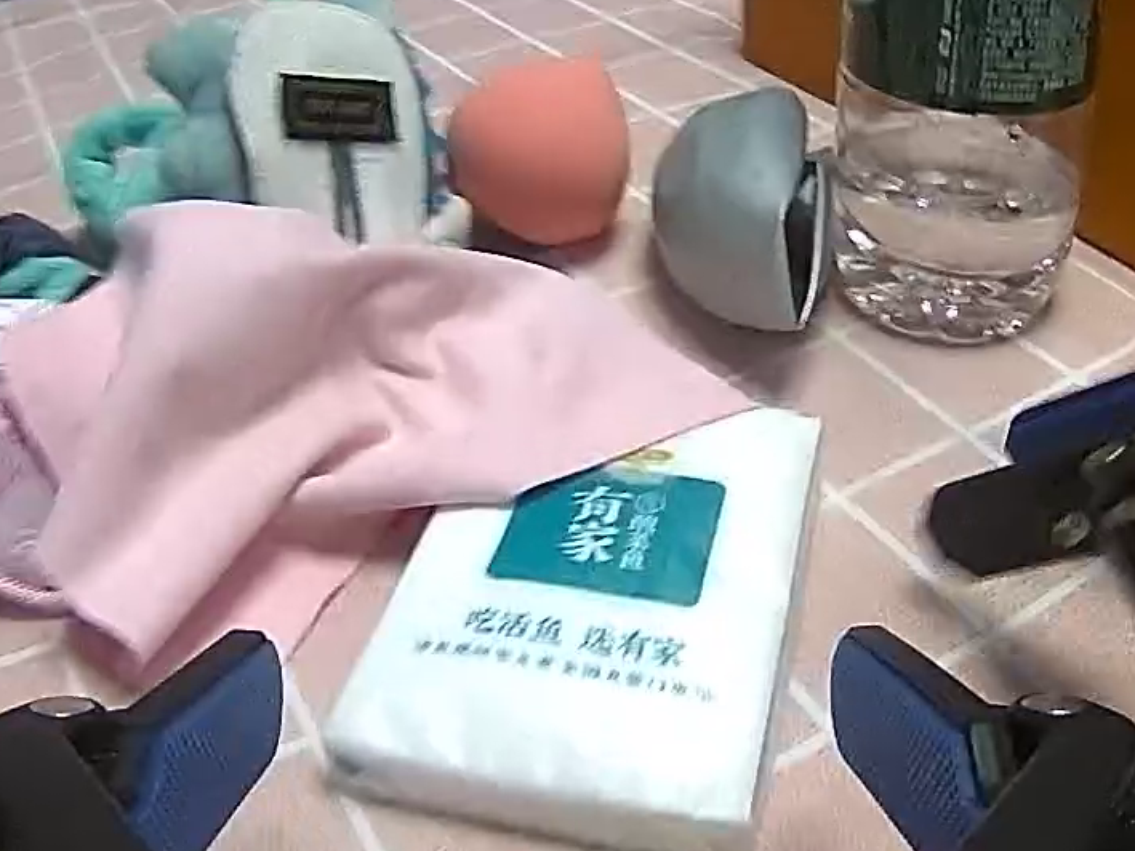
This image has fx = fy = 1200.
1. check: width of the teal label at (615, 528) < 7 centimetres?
yes
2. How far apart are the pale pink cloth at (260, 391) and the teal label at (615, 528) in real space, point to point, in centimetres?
7.8 centimetres
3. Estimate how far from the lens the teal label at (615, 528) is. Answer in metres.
0.212 metres
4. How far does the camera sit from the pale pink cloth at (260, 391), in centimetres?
23.6 centimetres
